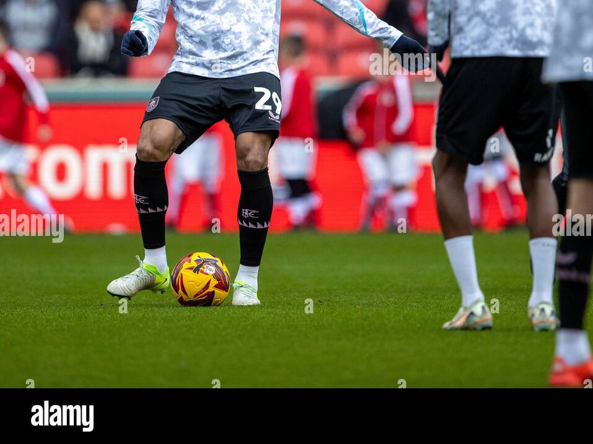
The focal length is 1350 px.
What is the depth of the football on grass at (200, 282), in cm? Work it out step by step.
Edge pixels: (170, 279), (230, 279)
Physical size ≈ 31.6 cm
Apparent size = 230 − 170 = 60 px
Distance from the camera = focal length × physical size / apparent size = 1350 × 31.6 / 60 = 711.0 cm
